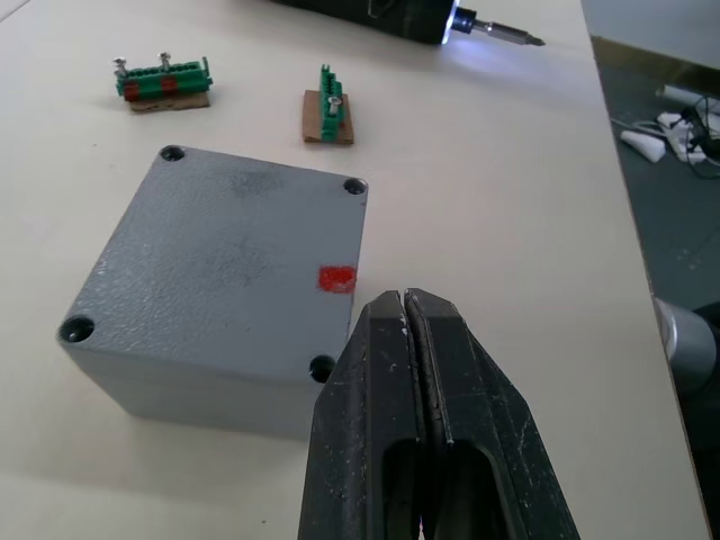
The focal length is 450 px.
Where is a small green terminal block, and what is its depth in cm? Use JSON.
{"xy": [331, 87], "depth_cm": 24.5}
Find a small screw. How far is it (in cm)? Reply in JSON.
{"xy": [118, 61], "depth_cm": 22.3}
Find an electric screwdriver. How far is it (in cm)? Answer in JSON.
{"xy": [425, 21], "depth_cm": 30.4}
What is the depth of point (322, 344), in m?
0.113
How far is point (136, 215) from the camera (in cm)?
12.9
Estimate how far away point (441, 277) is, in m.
0.205
